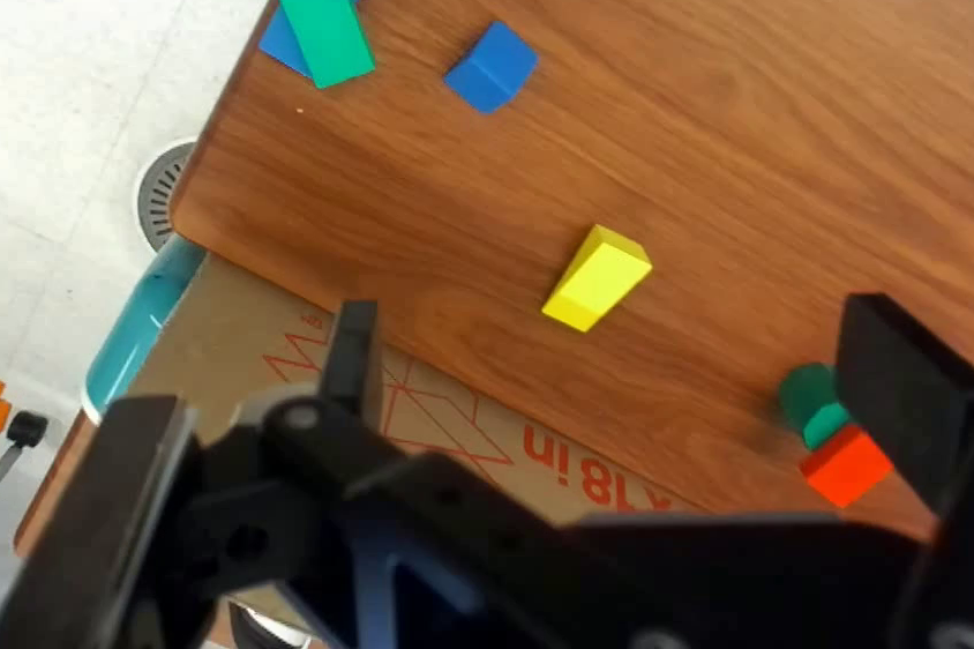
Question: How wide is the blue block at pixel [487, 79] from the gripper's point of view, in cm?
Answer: Edge to edge, the blue block at pixel [487, 79] spans 4cm.

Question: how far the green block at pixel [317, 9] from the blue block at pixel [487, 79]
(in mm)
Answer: distance from the green block at pixel [317, 9] to the blue block at pixel [487, 79] is roughly 86mm

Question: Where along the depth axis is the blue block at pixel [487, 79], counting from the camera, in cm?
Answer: The distance from the camera to the blue block at pixel [487, 79] is 40cm.

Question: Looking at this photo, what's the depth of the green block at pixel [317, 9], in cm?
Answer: The green block at pixel [317, 9] lies at roughly 36cm from the camera.

